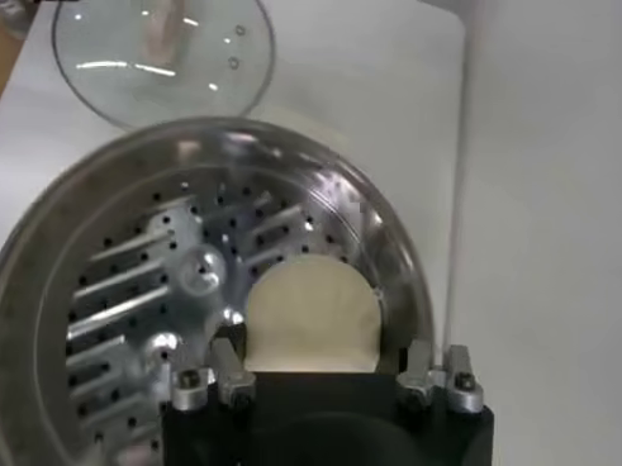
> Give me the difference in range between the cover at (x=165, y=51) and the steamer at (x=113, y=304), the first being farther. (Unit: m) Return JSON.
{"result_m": 0.201}
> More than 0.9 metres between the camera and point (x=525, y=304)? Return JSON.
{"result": false}
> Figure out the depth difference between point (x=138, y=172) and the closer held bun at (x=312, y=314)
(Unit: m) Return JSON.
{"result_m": 0.134}
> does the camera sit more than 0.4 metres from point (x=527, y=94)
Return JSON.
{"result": true}
